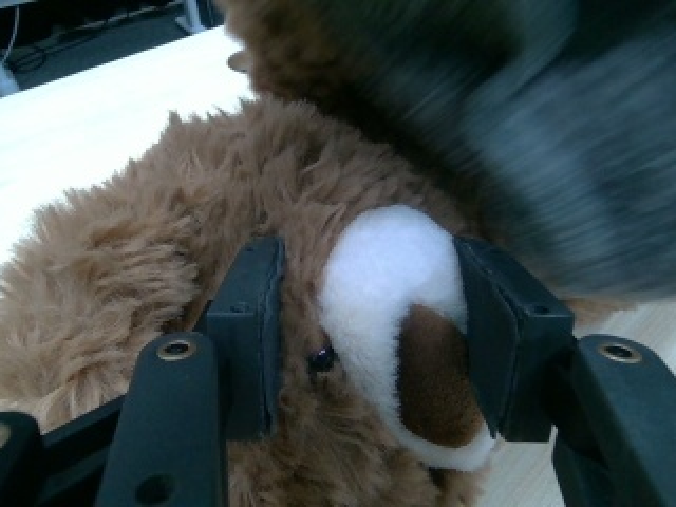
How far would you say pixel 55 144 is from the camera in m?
0.30

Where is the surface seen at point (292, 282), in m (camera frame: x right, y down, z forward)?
(-0.009, 0.006, 0.091)

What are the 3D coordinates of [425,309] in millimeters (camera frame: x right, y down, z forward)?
(17, 11, 89)

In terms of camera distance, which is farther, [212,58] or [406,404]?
[212,58]

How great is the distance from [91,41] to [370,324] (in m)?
2.27

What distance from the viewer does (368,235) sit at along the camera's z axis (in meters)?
0.09

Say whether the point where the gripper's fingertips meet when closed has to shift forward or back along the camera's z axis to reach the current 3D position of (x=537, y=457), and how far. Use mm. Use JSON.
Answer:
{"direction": "forward", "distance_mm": 52}

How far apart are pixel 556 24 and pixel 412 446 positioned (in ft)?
0.27

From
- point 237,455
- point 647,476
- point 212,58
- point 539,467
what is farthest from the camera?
point 212,58

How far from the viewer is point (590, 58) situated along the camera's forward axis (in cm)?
8.5

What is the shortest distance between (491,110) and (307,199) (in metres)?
0.04

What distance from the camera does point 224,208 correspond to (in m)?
0.10

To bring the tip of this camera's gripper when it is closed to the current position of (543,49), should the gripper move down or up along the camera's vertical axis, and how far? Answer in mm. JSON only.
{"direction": "up", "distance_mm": 46}

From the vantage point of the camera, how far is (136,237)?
0.09 meters

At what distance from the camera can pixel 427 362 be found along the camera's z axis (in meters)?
0.09

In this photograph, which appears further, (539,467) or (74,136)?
(74,136)

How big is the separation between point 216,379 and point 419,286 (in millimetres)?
44

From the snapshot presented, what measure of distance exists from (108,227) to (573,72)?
0.316ft

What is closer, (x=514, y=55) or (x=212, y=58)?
(x=514, y=55)

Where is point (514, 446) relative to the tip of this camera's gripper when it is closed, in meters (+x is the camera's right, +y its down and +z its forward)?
(0.057, 0.063, 0.055)

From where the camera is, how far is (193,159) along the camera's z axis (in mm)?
102

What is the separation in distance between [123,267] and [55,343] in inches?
0.74

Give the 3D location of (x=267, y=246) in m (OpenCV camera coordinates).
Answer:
(-0.014, -0.001, 0.092)

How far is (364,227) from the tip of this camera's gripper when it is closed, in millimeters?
23

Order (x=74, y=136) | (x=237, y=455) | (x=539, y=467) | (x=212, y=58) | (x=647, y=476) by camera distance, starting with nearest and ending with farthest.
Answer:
(x=647, y=476), (x=237, y=455), (x=539, y=467), (x=74, y=136), (x=212, y=58)

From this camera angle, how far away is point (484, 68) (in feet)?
0.30

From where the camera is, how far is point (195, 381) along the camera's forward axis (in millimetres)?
61
